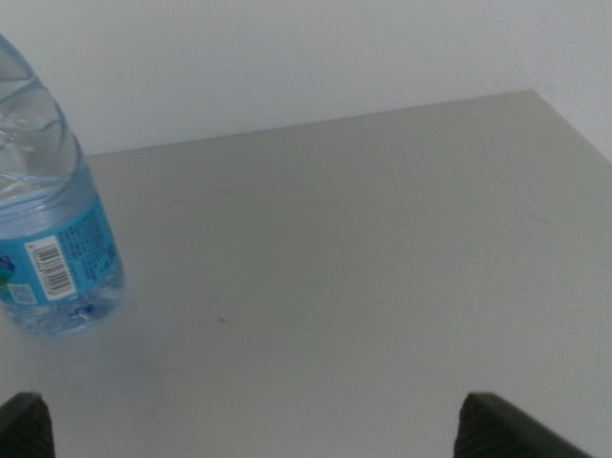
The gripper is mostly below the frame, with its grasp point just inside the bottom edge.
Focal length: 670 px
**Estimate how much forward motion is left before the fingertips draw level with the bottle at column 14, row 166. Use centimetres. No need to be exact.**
20 cm.

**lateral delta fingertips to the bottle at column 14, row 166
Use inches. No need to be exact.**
4 in left.

